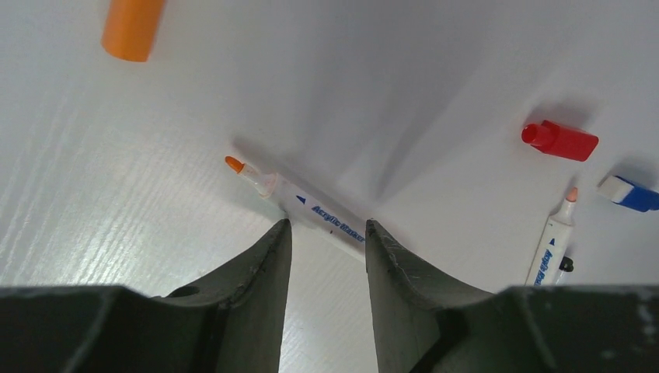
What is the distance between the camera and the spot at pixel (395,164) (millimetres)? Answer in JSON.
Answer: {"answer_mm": 148}
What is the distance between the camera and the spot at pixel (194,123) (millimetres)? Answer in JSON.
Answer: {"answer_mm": 122}
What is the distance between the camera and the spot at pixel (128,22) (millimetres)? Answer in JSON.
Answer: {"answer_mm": 97}
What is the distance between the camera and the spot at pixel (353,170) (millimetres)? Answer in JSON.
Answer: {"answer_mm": 145}
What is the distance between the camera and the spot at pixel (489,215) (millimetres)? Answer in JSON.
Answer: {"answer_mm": 176}
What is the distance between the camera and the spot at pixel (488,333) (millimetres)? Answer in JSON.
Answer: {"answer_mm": 39}
